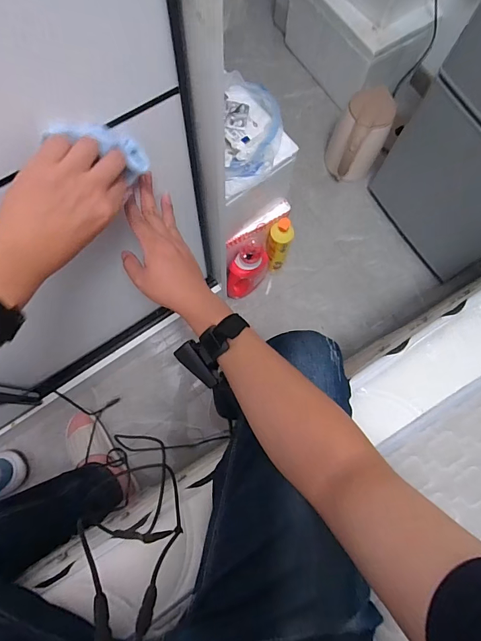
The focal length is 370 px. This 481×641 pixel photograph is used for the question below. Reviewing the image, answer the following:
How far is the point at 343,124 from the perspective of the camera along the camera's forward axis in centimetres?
110.1

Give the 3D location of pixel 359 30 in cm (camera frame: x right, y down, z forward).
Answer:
(36.2, -88.7, 114.1)

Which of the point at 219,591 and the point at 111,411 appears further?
the point at 111,411

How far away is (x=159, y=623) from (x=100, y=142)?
608mm

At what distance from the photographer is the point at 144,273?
1.591ft

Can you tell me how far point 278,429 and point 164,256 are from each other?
258 millimetres

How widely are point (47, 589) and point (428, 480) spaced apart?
1.876 feet

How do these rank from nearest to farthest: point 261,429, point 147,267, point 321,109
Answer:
point 261,429
point 147,267
point 321,109

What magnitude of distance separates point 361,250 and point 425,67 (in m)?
0.66

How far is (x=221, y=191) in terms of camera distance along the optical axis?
0.57 meters

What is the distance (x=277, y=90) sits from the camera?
1398 mm

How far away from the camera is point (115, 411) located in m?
1.01

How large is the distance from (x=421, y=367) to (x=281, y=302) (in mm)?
543

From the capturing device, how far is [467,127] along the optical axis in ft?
2.75

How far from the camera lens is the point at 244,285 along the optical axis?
1057mm

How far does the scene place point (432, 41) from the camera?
1193 mm

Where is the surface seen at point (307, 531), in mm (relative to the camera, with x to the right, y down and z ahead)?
(78, 245, 434)

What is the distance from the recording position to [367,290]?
1.15 m

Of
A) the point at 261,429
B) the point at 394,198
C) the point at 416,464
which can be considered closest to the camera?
the point at 261,429

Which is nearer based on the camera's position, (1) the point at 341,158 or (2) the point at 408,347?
(2) the point at 408,347

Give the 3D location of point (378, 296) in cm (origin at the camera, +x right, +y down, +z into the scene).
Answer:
(41.8, -7.3, 113.4)

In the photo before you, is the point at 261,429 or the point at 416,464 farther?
the point at 416,464

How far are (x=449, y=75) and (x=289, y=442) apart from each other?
880 millimetres
